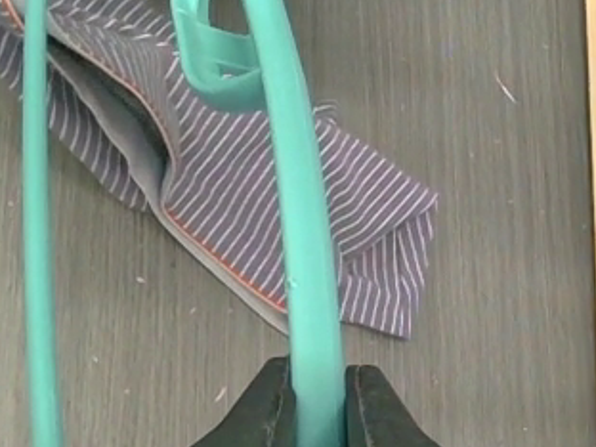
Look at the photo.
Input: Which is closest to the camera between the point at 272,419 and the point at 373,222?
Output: The point at 272,419.
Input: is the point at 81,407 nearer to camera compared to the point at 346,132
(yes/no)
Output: Yes.
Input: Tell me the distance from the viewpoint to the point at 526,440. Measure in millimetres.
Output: 519mm.
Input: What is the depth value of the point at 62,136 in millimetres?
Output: 461mm.
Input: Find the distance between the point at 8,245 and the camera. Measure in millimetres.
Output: 438mm.
